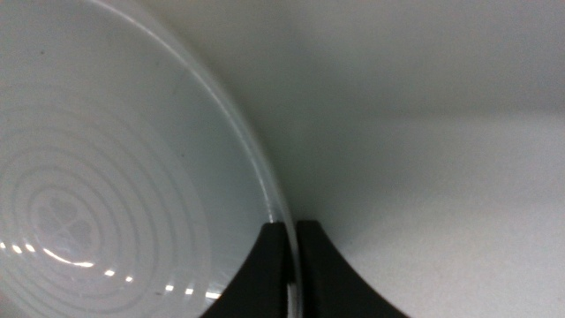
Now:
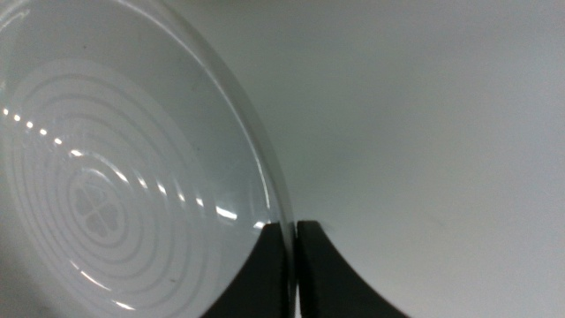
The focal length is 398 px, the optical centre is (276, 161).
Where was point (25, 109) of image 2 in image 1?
out of view
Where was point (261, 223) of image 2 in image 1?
moved
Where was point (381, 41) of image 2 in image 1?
out of view
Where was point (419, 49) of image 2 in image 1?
out of view
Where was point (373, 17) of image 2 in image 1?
out of view
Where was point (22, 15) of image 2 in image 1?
out of view
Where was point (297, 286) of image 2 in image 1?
on the gripper
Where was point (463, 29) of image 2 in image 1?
out of view
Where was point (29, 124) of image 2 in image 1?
out of view
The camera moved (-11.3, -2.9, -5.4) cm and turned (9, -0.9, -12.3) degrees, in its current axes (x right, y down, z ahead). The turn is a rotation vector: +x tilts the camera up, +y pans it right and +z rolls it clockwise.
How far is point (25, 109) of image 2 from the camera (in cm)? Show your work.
In image 1: out of view, so can't triangulate
Depth by eye: about 13.5 cm
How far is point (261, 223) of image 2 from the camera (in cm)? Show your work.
In image 1: it moved, so can't triangulate
Depth by eye: about 12.1 cm
